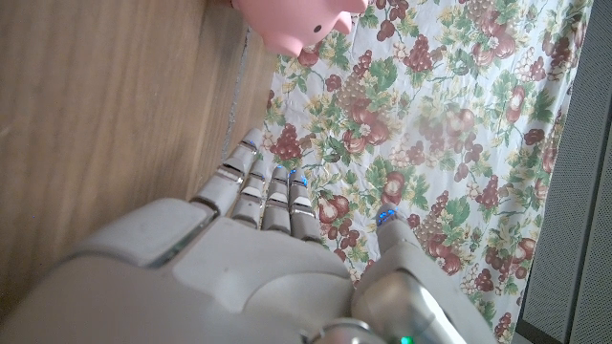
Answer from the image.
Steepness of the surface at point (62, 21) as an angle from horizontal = 0 degrees
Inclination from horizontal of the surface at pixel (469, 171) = 90 degrees
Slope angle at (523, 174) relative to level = 58 degrees
